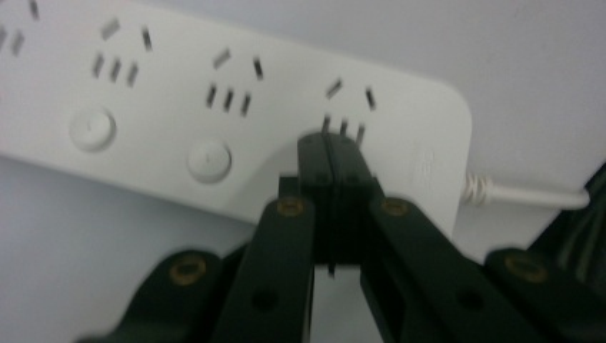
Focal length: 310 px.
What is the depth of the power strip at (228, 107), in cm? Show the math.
Physical size ≈ 6.9 cm
Opposite edges: (201, 208), (249, 30)
Size in the image = √((249 - 201)² + (208 - 30)²) = 184 px
Distance = focal length × physical size / size in the image = 310 × 6.9 / 184 = 11.6 cm
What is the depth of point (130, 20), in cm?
11.6
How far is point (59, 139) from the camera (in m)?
0.108
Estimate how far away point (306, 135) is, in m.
0.112
